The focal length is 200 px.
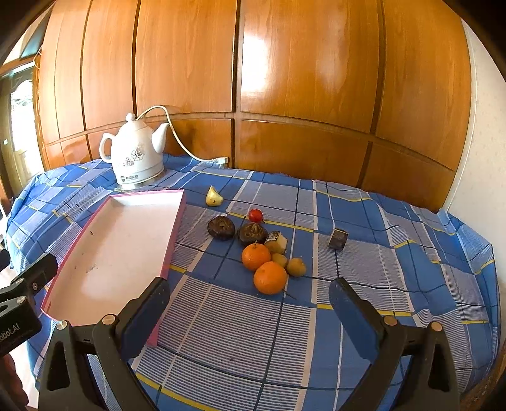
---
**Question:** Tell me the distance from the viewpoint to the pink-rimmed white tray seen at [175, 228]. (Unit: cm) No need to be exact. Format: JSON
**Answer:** {"answer_cm": 30}

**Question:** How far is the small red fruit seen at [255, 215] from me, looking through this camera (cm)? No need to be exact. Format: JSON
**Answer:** {"answer_cm": 35}

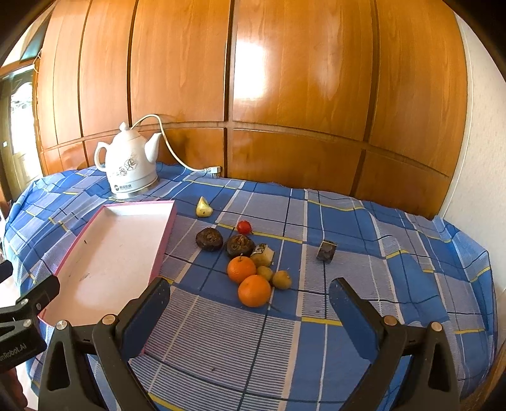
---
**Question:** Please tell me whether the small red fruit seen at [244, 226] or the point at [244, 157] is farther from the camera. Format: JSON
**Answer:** {"answer": "point at [244, 157]"}

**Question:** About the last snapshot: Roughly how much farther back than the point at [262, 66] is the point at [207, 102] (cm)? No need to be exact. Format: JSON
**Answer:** {"answer_cm": 9}

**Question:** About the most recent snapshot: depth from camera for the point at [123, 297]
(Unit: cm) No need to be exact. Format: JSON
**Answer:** {"answer_cm": 21}

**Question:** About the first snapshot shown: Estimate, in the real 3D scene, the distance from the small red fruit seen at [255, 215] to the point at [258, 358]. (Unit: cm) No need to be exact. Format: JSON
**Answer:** {"answer_cm": 24}

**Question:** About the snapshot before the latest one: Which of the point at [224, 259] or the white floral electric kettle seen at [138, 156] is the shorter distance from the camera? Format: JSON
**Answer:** {"answer": "point at [224, 259]"}

